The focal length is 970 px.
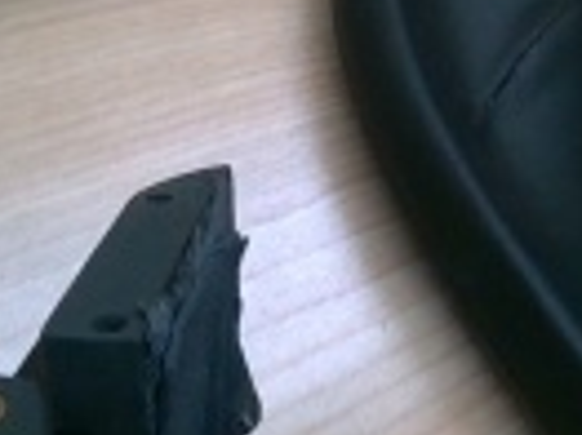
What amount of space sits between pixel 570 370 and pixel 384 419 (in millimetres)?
34

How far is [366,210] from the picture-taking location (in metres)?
0.185

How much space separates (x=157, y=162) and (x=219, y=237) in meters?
0.081

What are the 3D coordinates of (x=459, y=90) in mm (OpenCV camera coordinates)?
(32, -24, 179)

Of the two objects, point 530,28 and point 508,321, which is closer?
point 508,321

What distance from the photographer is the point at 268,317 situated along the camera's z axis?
172 mm

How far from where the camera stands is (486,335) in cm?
16.9

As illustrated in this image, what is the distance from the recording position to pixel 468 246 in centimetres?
16.7

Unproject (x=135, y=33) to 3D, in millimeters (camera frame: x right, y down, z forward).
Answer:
(-29, -35, 189)

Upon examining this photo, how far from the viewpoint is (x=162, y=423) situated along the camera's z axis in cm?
8.0

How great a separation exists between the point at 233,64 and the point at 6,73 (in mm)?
42

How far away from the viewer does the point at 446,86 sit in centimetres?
17.8

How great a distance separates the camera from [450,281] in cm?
17.2

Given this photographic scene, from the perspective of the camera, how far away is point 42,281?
164 millimetres

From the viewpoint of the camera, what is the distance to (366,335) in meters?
0.175

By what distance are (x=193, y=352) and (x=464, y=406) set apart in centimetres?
9.7

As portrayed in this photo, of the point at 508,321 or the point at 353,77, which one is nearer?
the point at 508,321

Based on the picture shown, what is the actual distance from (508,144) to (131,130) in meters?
0.070

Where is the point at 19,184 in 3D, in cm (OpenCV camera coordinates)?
(-4.6, -0.6, 17.0)

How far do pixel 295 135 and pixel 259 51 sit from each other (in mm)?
20
